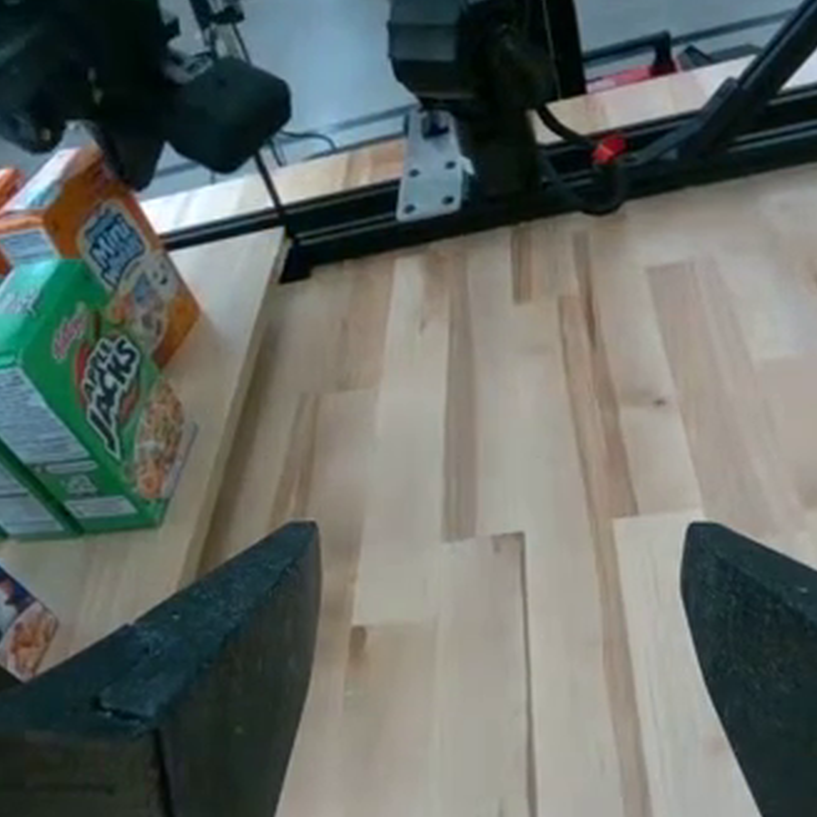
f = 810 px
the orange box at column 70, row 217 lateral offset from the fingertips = Left: 21.2 cm
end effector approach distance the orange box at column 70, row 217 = 36.0 cm
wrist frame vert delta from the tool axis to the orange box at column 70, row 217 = Up: 0.6 cm
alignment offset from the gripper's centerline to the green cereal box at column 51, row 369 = Left: 17.7 cm / down: 4.6 cm
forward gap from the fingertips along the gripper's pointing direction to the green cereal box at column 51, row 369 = 24.0 cm
